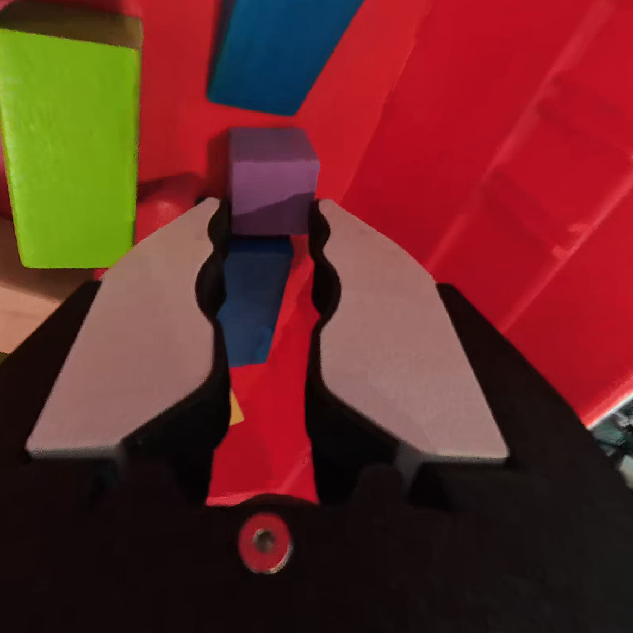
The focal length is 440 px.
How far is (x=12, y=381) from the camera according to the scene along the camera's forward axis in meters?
0.07

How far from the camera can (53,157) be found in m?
0.09

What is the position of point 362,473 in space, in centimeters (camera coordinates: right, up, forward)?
(0.5, -2.0, 6.5)

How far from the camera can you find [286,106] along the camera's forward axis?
0.13m

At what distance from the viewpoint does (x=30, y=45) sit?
72mm

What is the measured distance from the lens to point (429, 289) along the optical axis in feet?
0.31

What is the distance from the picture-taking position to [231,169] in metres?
0.12

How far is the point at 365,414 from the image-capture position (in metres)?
0.07

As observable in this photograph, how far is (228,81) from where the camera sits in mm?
112

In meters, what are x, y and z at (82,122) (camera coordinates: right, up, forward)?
(-0.053, 0.044, 0.086)

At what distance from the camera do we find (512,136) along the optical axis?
0.11 m
